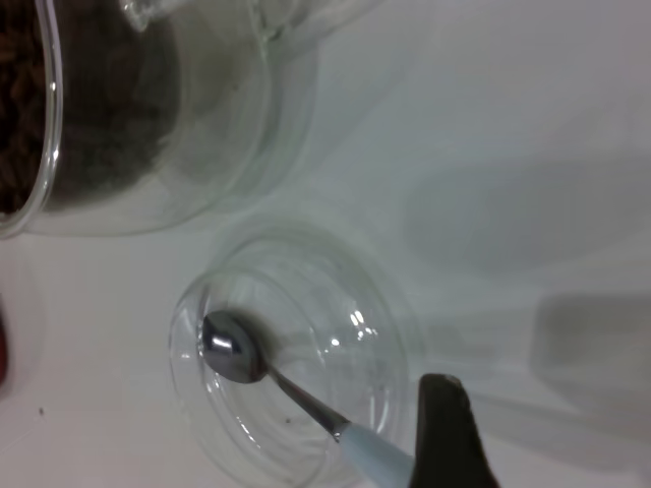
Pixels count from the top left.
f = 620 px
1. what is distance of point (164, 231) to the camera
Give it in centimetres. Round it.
About 25 centimetres
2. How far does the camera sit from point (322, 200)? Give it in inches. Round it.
About 8 inches
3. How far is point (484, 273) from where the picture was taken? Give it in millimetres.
About 169 millimetres
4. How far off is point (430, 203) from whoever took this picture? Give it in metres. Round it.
About 0.18 metres
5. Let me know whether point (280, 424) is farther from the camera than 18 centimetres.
Yep
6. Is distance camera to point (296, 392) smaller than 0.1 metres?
Nope
